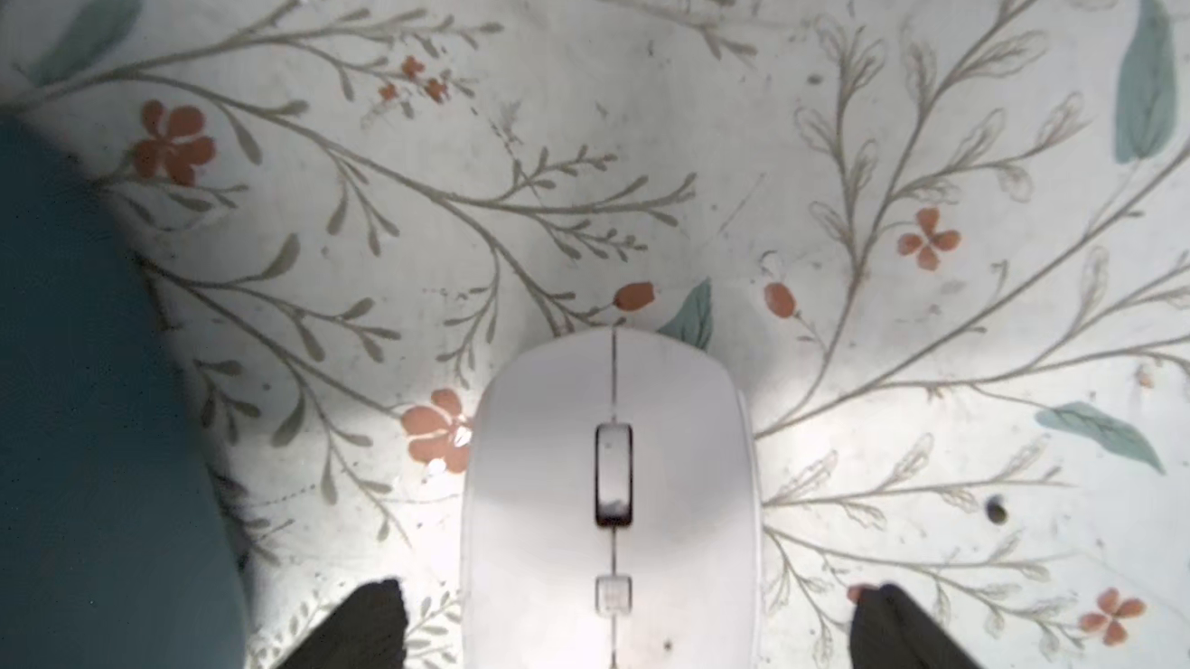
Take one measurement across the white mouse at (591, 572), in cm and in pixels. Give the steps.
Real span: about 5.5 cm
Endpoints: (463, 572), (758, 572)
Span in the image = 758 - 463 = 295 px
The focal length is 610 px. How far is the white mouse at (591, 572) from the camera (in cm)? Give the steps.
Distance = focal length * real span / span in the image = 610 * 5.5 / 295 = 11.4 cm
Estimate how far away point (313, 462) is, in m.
0.13
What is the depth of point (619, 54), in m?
0.12
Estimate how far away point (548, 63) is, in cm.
11.8
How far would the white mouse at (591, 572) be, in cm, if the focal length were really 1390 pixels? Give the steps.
Distance = focal length * real span / span in the image = 1390 * 5.5 / 295 = 25.9 cm
